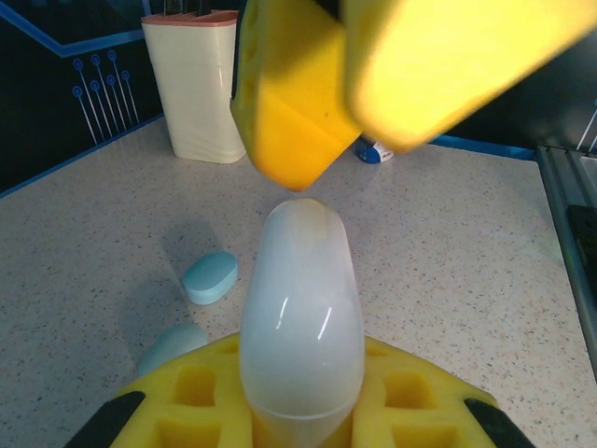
Which object lies further away from the lens, point column 51, row 175 or the white charging case near column 300, row 308?
Out of point column 51, row 175 and the white charging case near column 300, row 308, the one further from the camera is point column 51, row 175.
Which object lies further away from the lens, point column 144, row 382 or point column 402, row 321?
Out of point column 144, row 382 and point column 402, row 321, the one further from the camera is point column 402, row 321.
Which object lies further away from the lens, point column 559, row 221 or point column 544, row 84?
Out of point column 559, row 221 and point column 544, row 84, the one further from the camera is point column 544, row 84.
Which object lies further away from the lens, point column 315, row 326 or point column 297, row 173?
Out of point column 315, row 326 and point column 297, row 173, the one further from the camera is point column 297, row 173.
How far off is point column 315, row 326 from point column 51, row 175?
The distance separating point column 51, row 175 and point column 315, row 326 is roughly 0.627 metres.
distance from the white charging case near column 300, row 308 to point column 544, row 84?
Point column 544, row 84 lies at a distance from the white charging case near column 300, row 308 of about 0.719 metres.
